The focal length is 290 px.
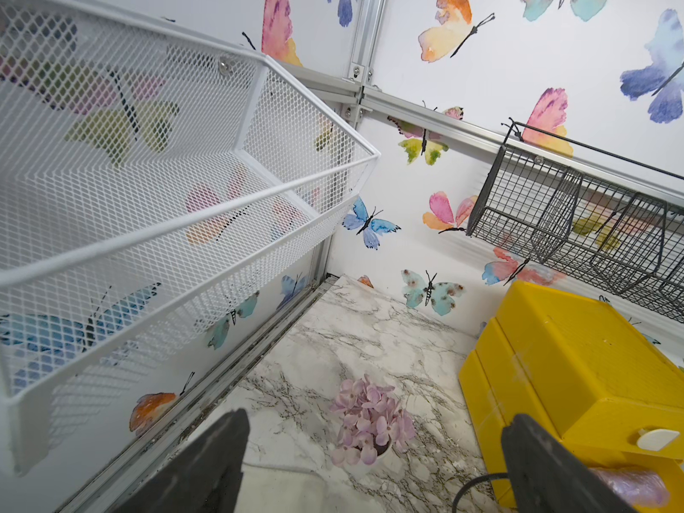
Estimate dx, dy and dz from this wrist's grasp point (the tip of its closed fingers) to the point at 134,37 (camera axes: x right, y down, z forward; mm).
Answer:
(-133, -174, 95)

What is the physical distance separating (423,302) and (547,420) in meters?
0.368

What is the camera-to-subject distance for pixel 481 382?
0.447m

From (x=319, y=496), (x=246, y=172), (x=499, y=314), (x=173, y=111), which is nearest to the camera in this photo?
(x=173, y=111)

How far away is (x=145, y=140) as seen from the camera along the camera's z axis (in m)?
0.247

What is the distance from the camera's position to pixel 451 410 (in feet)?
1.554

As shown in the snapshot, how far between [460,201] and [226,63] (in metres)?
0.442

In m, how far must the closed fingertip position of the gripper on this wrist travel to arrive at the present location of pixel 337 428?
0.365

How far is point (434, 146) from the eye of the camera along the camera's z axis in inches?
20.71

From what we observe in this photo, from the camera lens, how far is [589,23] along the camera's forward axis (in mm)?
379

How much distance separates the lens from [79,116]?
201 millimetres

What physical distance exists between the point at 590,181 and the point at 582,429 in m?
0.353

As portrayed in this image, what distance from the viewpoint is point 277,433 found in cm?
39.5

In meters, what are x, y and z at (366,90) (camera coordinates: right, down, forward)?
(0.047, -0.275, 0.514)

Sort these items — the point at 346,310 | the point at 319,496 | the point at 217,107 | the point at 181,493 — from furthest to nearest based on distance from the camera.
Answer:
1. the point at 346,310
2. the point at 319,496
3. the point at 217,107
4. the point at 181,493

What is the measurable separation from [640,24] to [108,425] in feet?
2.791

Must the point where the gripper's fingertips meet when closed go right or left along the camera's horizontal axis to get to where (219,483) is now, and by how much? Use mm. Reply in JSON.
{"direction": "left", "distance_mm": 45}

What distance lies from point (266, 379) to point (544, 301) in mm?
428

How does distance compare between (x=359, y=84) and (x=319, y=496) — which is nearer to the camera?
(x=319, y=496)

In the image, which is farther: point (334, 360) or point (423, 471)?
point (334, 360)

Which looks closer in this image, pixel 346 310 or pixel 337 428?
pixel 337 428

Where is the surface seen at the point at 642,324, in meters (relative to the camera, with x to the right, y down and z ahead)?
(0.579, 0.122, 0.489)

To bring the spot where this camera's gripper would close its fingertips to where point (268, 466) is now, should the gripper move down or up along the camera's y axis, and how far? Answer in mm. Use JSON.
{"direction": "down", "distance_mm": 188}

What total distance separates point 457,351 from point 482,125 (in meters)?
0.422

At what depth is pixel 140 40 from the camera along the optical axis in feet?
0.631

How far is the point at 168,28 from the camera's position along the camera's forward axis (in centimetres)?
19.7

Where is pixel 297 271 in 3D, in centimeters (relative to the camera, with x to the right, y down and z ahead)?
(-9.3, 3.3, 65.3)
